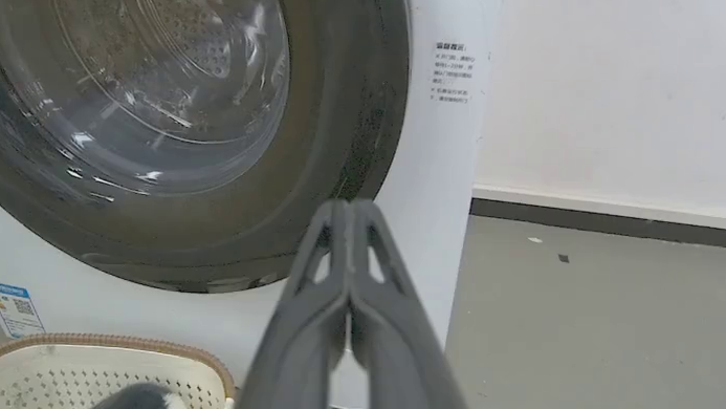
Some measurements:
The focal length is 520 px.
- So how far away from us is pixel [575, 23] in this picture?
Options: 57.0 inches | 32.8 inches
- 32.8 inches
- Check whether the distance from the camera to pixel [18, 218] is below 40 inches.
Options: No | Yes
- Yes
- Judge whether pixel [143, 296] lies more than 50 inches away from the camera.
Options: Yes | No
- No
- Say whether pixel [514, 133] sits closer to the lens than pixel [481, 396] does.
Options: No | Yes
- No
